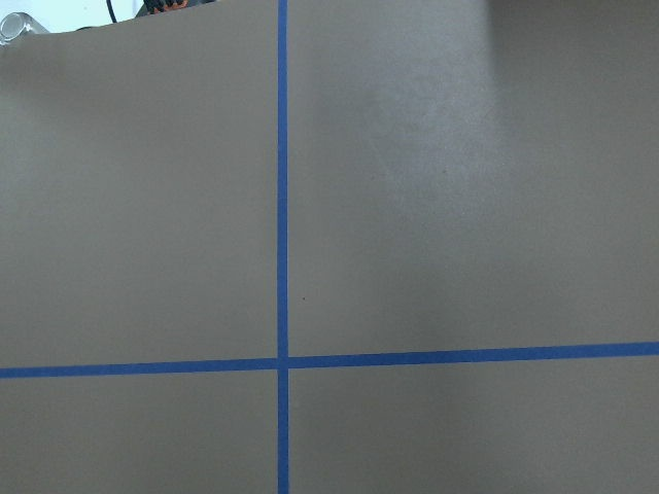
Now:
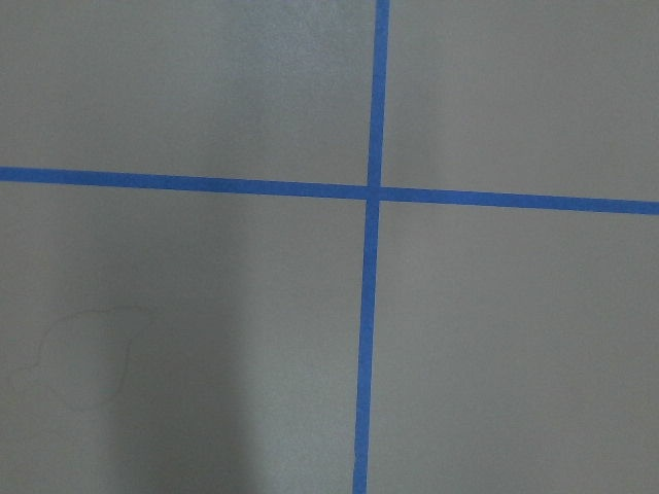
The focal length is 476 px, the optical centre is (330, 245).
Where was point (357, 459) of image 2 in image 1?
out of view
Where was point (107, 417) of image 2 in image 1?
out of view
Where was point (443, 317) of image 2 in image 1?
out of view
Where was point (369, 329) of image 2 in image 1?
out of view
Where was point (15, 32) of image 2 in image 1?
[433, 241]
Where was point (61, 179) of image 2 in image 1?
[490, 357]
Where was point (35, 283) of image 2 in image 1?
[482, 452]
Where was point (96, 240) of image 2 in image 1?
[530, 409]
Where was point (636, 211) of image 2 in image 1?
out of view
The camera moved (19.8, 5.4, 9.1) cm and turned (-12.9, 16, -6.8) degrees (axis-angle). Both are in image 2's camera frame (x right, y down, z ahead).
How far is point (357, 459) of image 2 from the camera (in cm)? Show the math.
Match in image 1: out of view, so can't triangulate
Depth by eye ~ 34.5 cm
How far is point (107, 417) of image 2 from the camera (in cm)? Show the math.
Match in image 1: out of view, so can't triangulate
Depth by eye ~ 33.4 cm
